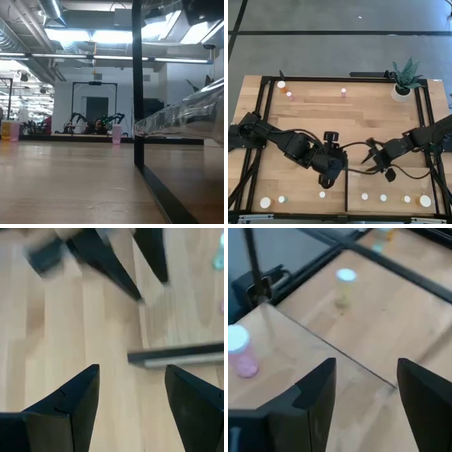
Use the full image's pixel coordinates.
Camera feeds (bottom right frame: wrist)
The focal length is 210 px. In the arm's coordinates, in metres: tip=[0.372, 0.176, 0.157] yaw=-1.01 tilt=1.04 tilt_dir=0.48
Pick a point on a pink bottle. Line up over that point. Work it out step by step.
Pink bottle: at (236, 351)
Going straight down, the gripper lands at: (336, 430)
Gap right in the image ≈ -0.092 m
Gap up in the image ≈ 0.042 m
Image right, in the arm's axes = (cos(yaw), sin(yaw)) = (cos(-1.01), sin(-1.01)) = (0.532, -0.847)
Image up, in the arm's axes = (-sin(yaw), cos(yaw)) = (0.847, 0.532)
Move = gap right · image right + gap up · image up = -0.092 · (0.532, -0.847) + 0.042 · (0.847, 0.532) = (-0.013, 0.100) m
Target = tip + move = (0.372, 0.176) + (-0.013, 0.100) = (0.359, 0.276) m
Length of the move = √((-0.013)² + 0.100²) = 0.101 m
Lined up already (within 0.02 m)? 0.101 ≥ 0.02, so no
